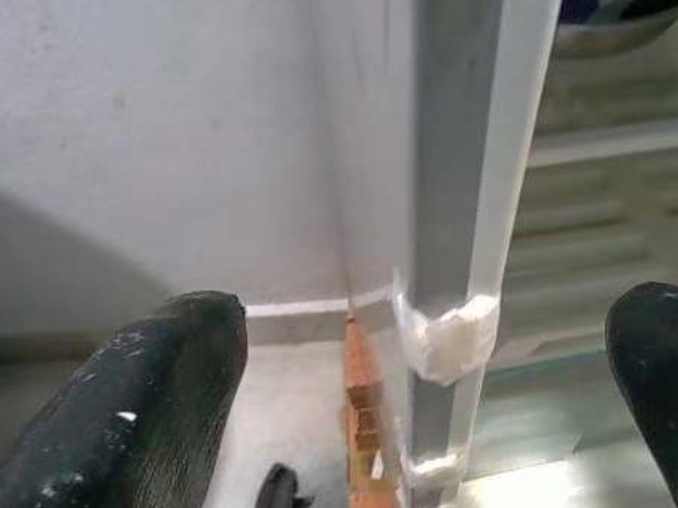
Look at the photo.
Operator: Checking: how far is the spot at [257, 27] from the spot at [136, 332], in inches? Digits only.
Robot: 22.2
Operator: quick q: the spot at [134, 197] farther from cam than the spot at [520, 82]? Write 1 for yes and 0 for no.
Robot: 1
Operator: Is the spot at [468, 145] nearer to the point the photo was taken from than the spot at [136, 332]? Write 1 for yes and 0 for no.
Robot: 0
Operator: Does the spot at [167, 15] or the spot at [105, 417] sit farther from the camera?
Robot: spot at [167, 15]
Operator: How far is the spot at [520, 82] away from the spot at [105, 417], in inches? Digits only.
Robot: 4.4
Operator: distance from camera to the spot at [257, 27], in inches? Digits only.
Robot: 23.4
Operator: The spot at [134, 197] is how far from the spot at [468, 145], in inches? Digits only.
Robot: 26.2
